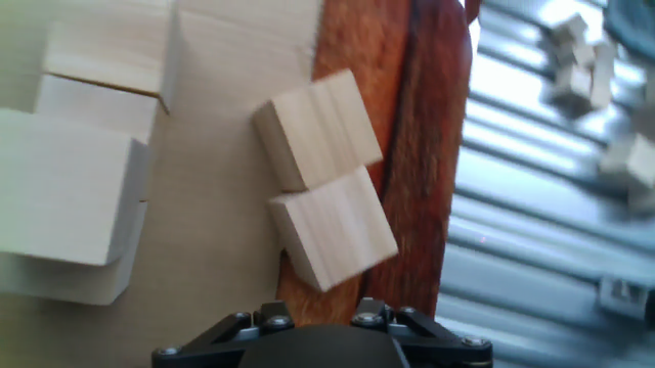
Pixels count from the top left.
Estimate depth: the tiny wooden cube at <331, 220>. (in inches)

11.4

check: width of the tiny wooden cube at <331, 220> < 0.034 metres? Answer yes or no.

no

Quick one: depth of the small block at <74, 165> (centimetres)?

19.9

